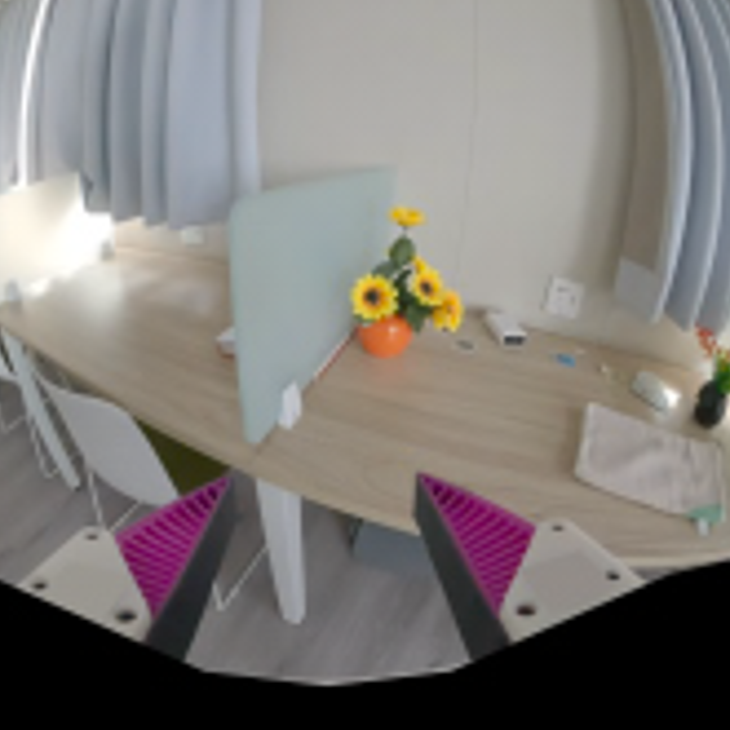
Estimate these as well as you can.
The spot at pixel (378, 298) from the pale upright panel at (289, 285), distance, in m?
approx. 0.167 metres
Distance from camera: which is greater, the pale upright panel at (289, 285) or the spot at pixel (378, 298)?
the spot at pixel (378, 298)
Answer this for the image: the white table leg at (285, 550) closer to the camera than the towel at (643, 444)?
no
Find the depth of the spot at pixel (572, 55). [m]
approx. 0.528 metres
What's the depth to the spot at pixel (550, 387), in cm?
approx. 69.5 centimetres
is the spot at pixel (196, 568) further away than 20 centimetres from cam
no
